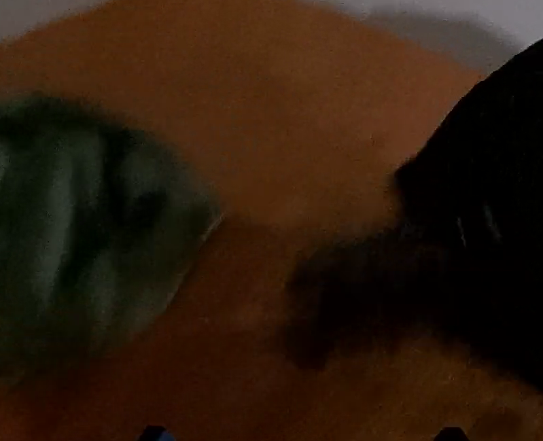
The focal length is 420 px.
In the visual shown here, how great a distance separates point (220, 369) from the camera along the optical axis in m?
0.207

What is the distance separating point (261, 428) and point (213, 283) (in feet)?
0.299

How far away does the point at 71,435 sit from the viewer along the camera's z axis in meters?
0.162

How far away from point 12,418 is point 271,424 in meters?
0.134

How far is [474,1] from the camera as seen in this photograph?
0.928 metres

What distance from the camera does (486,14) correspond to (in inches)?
36.77

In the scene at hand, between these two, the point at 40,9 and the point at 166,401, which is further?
the point at 40,9

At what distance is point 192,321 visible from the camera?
0.733 ft

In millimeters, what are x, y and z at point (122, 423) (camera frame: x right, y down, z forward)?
(-73, 92, 172)

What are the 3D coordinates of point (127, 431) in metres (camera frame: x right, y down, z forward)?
(-0.071, 0.095, 0.170)

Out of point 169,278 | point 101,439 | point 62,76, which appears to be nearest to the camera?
point 101,439

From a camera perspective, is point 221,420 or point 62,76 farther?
point 62,76

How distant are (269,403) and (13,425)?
0.134 meters

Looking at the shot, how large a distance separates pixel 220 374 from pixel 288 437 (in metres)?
0.048

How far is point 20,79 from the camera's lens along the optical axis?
0.453m

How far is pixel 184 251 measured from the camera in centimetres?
23.7

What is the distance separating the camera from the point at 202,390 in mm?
196
